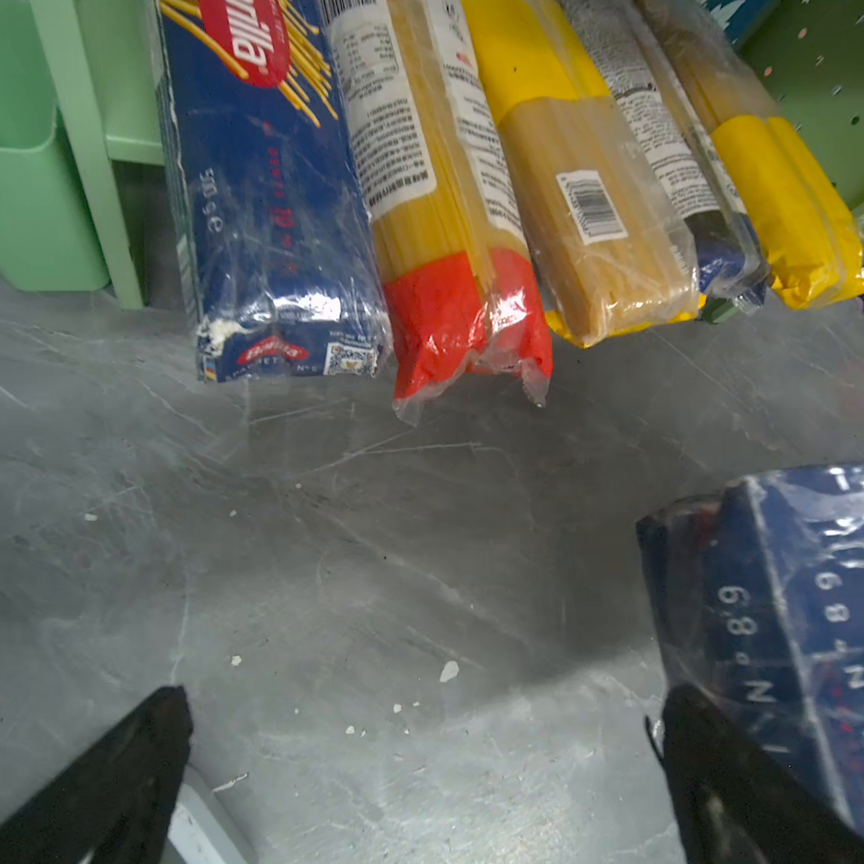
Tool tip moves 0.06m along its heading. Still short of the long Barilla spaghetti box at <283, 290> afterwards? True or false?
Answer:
true
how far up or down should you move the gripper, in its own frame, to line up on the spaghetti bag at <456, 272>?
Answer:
0.052m up
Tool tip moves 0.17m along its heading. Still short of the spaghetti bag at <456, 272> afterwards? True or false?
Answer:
false
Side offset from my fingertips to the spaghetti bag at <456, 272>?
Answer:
0.013m to the right
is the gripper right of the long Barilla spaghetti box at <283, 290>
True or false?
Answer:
true
